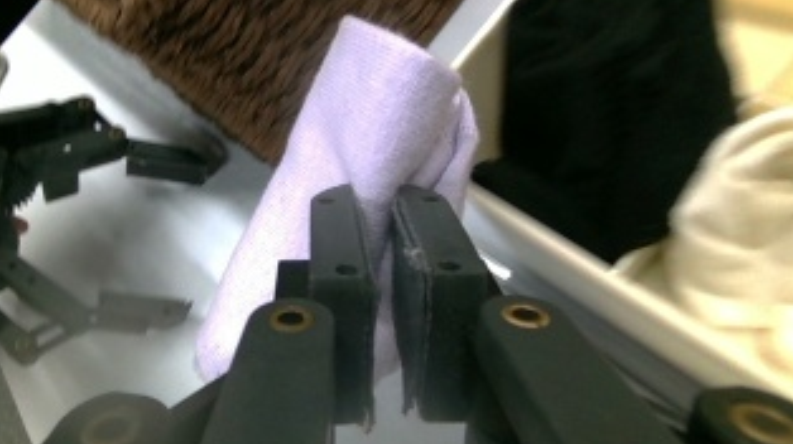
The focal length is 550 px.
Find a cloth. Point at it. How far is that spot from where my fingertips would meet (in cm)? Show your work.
Where the fingertips would meet: at (368, 230), depth ~ 11.2 cm
Cloth: at (617, 79), depth ~ 12.7 cm
Forward = object depth - fingertip depth = 12.7 - 11.2 = 1.5 cm
Right of the fingertips ~ 5.9 cm
Down from the fingertips ~ -3.4 cm
Distance = sqrt(forward**2 + right**2 + down**2) = sqrt(1.5**2 + 5.9**2 + (-3.4)**2) = 7.0 cm
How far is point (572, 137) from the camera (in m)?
0.139
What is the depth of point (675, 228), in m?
0.124
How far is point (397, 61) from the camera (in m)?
0.094
